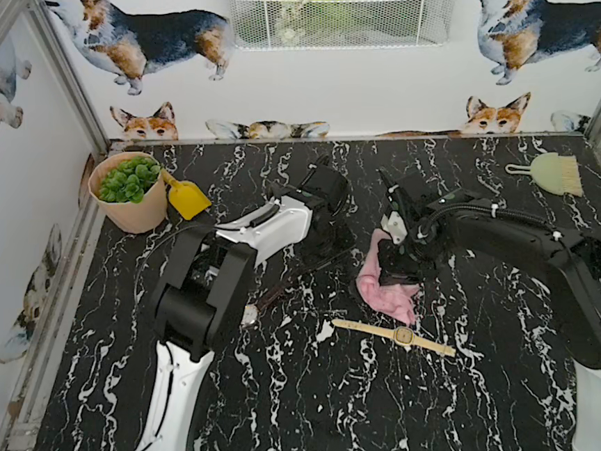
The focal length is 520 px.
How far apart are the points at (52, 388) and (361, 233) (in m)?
0.618
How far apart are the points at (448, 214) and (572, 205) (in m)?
0.552
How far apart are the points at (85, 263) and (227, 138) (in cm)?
42.9
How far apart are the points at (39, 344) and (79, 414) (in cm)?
20.2
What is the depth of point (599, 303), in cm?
53.3
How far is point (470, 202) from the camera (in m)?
0.720
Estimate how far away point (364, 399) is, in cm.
85.8
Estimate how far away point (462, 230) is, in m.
0.696
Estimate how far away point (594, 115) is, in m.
1.241
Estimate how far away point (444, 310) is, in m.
0.961
